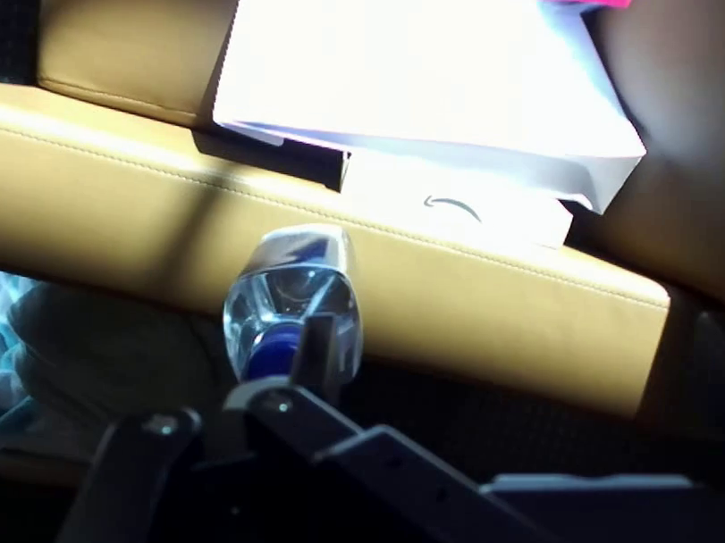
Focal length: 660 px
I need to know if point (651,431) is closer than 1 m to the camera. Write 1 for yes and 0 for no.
1
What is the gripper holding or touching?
a clear bottle with a blue cap
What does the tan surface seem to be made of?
It seems to be made of stitched leather or imitation leather.
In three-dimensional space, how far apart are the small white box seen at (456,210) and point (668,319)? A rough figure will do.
around 0.17 m
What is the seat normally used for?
sitting
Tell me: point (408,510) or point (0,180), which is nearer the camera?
point (408,510)
